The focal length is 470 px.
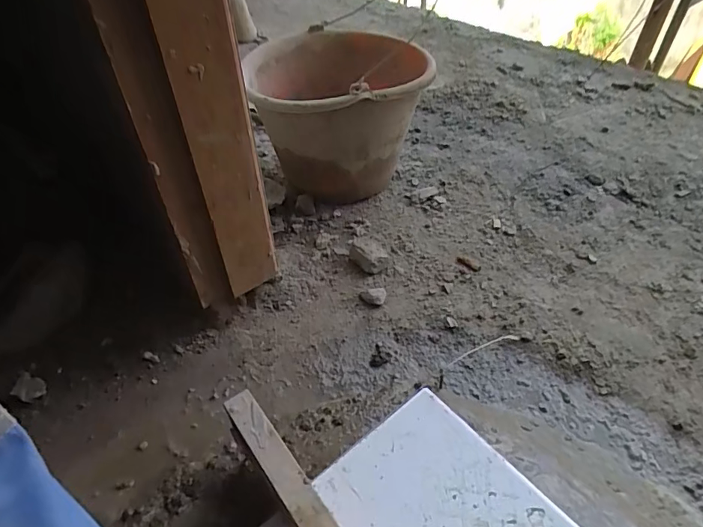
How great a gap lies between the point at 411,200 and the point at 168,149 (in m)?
0.437

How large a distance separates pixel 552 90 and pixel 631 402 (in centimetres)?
73.5

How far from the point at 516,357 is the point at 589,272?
190mm

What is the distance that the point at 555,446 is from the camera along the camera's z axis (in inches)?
17.90

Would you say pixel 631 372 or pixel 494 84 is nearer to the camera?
pixel 631 372

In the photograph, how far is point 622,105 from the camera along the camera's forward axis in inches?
38.15

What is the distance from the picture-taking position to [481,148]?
0.870 meters

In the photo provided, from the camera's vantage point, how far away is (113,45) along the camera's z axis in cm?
33.7

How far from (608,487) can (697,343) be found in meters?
0.242

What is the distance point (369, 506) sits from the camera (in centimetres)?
39.8

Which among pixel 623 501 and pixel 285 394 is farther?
pixel 285 394

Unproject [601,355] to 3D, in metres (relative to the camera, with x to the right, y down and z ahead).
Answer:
(0.291, 0.108, 0.544)

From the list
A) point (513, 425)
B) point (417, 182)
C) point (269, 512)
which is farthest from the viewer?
point (417, 182)

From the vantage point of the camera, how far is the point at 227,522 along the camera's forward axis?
15.70 inches

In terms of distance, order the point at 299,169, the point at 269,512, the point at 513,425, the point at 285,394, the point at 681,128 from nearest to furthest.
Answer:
the point at 269,512, the point at 513,425, the point at 285,394, the point at 299,169, the point at 681,128

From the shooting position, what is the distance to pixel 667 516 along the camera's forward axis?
16.21 inches

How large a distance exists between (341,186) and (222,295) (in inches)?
10.48

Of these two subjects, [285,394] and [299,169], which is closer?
[285,394]

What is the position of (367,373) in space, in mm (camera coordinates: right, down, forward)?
(19, 127, 540)

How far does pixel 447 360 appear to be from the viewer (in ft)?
1.811

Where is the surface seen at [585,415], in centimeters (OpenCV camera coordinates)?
(24.8, 16.1, 49.4)

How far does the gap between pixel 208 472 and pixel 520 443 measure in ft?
0.988

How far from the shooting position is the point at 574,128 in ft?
2.990
